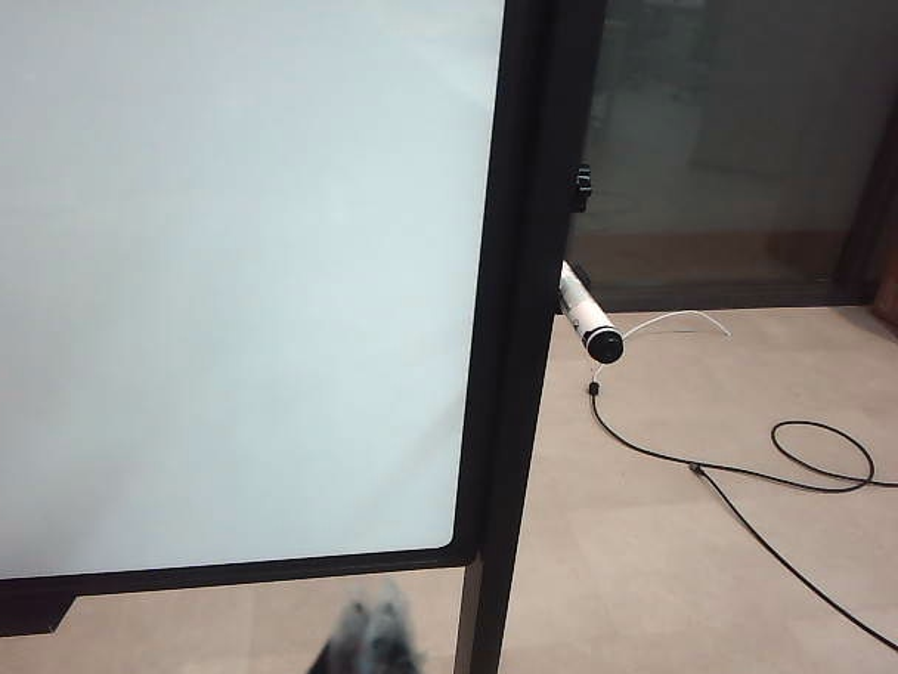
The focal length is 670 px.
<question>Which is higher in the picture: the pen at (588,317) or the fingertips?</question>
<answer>the pen at (588,317)</answer>
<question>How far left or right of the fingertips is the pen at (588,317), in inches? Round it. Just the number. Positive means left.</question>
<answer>-3</answer>
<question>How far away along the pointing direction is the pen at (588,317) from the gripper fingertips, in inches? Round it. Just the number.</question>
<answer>8</answer>
